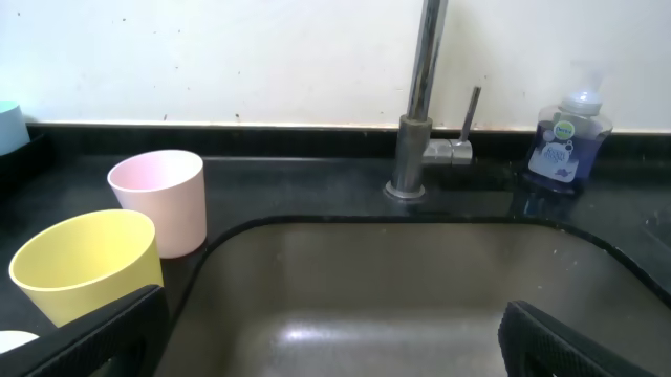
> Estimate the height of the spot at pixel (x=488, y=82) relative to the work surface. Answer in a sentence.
It's 11.5 cm up.
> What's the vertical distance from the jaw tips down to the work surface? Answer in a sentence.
The tips are 15.7 cm up.
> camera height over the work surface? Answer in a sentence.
The camera is at 23.7 cm.
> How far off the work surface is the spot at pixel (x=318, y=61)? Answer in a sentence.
Its height is 13.7 cm.
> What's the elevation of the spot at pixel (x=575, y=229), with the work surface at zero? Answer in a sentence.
Its height is 0.0 cm.
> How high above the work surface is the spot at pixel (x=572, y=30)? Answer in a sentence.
It's 18.5 cm up.
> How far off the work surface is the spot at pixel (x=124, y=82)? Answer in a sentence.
It's 10.5 cm up.
